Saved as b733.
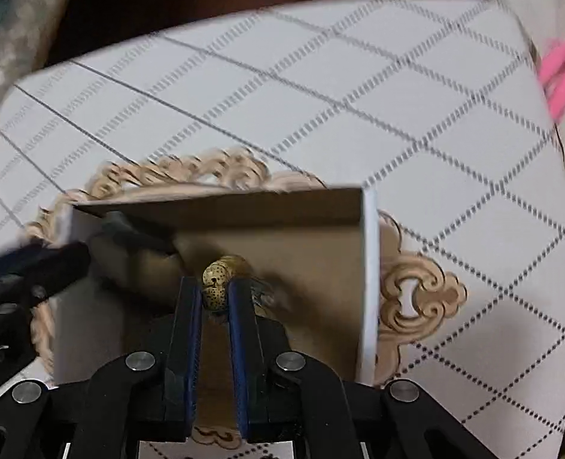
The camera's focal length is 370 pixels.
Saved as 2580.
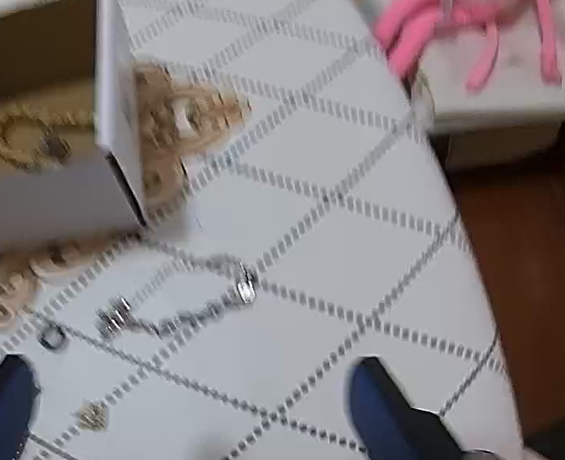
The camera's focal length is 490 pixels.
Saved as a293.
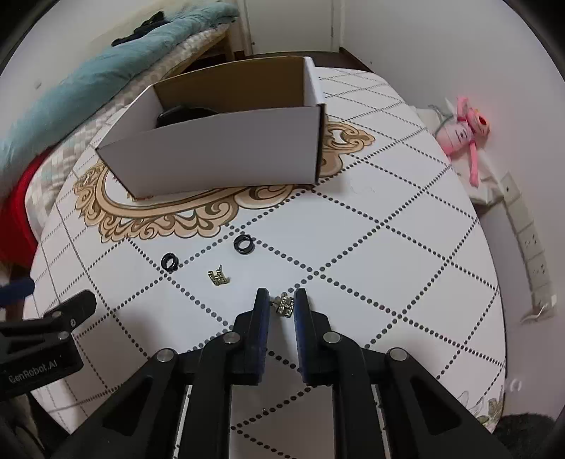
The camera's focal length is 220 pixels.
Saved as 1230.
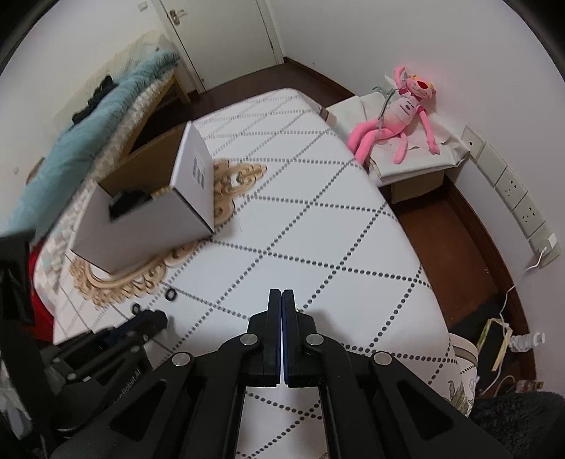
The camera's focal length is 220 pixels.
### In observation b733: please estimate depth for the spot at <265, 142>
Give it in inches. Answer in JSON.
{"answer_in": 10.3}

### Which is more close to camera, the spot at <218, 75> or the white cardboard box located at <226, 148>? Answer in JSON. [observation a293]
{"answer": "white cardboard box located at <226, 148>"}

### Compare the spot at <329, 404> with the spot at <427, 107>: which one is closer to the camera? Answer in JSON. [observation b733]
{"answer": "spot at <329, 404>"}

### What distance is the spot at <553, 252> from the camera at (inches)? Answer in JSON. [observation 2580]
{"answer_in": 29.1}

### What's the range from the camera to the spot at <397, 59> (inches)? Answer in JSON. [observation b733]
{"answer_in": 9.9}

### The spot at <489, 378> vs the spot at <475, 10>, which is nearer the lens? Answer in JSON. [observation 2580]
{"answer": "spot at <489, 378>"}

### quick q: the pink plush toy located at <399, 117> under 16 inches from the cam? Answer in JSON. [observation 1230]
{"answer": false}

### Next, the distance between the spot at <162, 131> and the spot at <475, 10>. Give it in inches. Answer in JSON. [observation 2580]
{"answer_in": 24.1}

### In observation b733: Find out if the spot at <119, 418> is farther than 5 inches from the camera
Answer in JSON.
{"answer": false}

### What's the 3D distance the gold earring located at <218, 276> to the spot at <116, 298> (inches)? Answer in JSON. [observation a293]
{"answer_in": 3.7}

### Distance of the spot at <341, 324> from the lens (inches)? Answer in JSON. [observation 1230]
{"answer_in": 5.7}

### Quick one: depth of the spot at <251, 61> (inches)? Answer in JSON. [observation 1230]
{"answer_in": 64.2}

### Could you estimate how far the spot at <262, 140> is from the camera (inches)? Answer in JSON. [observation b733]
{"answer_in": 10.3}

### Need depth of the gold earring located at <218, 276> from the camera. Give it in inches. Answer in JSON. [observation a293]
{"answer_in": 5.5}

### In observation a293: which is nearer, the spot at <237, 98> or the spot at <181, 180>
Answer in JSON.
{"answer": "spot at <181, 180>"}

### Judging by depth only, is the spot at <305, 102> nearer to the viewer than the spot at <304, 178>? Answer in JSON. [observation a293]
{"answer": false}

